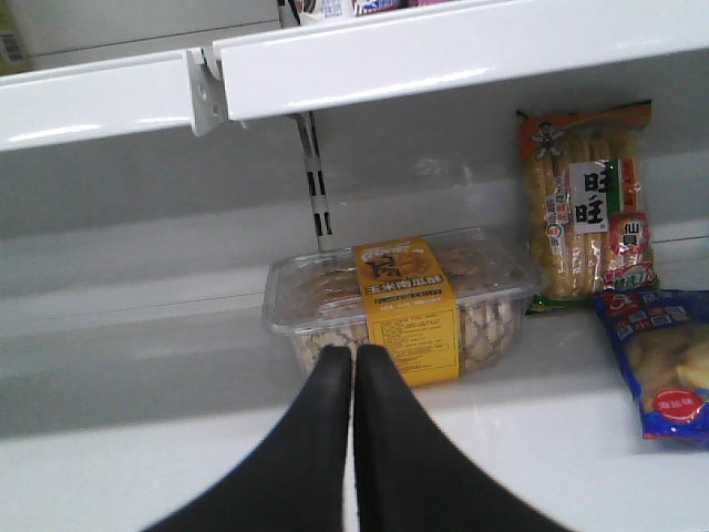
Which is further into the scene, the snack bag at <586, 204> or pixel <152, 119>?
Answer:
the snack bag at <586, 204>
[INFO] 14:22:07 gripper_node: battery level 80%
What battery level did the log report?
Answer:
The log reported a battery level of 80%.
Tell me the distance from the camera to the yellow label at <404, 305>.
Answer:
about 17.0 inches
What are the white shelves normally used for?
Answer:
They are normally used for holding and displaying goods.
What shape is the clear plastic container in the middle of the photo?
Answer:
Rectangular with rounded corners
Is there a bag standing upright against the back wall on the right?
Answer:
Yes, a bag is standing upright against the back wall on the right.
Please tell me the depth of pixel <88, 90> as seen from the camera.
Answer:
about 9.6 inches
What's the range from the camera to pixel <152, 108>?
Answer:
about 9.6 inches
